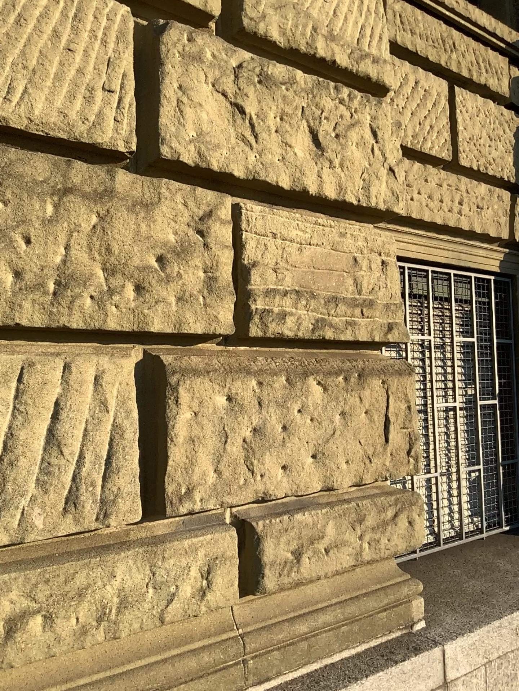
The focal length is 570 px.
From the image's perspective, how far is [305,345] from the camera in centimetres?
196

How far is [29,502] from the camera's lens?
135 centimetres

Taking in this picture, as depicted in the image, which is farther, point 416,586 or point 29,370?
point 416,586

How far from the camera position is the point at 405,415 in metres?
2.17

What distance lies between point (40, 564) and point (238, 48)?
1.65 meters

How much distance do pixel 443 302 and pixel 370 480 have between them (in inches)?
58.0

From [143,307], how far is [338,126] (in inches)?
41.7

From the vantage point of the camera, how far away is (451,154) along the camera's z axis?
3141 mm

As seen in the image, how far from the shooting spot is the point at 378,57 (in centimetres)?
241

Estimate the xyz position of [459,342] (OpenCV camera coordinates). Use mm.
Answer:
(1153, 28, 3291)

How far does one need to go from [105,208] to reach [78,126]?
0.77ft

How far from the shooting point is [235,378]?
1.73 meters

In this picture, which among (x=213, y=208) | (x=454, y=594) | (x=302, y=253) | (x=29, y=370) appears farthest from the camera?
(x=454, y=594)

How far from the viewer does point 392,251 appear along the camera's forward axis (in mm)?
2342

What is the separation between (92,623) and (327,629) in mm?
845

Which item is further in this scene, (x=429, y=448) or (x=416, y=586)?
(x=429, y=448)

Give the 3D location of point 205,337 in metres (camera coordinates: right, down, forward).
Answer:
(-0.16, 0.00, 1.74)

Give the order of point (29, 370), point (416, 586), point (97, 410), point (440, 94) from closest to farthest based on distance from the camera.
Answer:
point (29, 370) → point (97, 410) → point (416, 586) → point (440, 94)

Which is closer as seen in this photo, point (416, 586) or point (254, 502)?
point (254, 502)

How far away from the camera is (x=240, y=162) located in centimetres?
183

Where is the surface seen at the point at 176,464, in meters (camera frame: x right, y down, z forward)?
(-0.23, 0.35, 1.59)

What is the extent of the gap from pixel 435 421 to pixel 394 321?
4.06 ft

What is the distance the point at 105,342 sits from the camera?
62.1 inches
